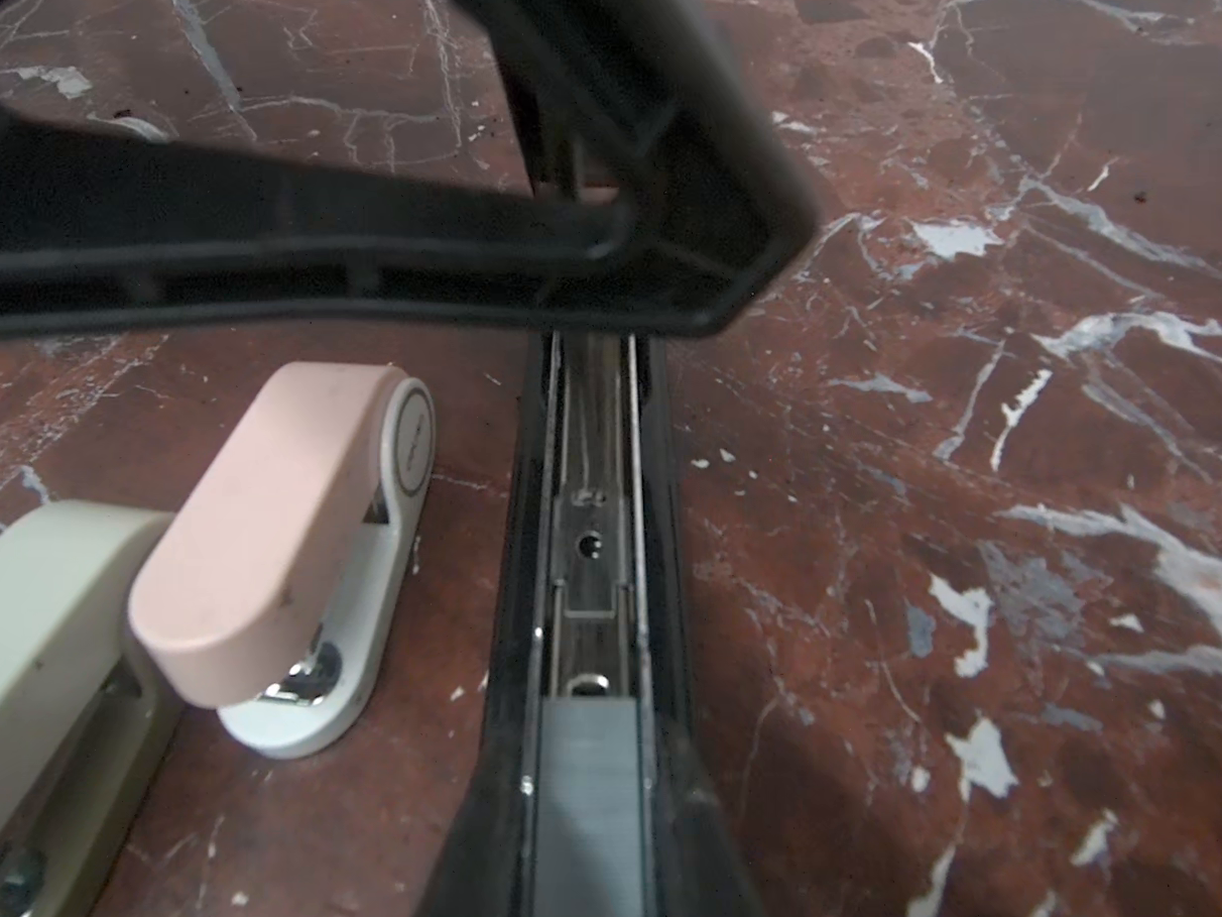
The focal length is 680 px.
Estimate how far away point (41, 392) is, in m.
0.177
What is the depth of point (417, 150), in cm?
23.2
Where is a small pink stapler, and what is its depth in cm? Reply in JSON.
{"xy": [270, 578], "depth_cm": 9.8}
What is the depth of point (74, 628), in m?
0.103
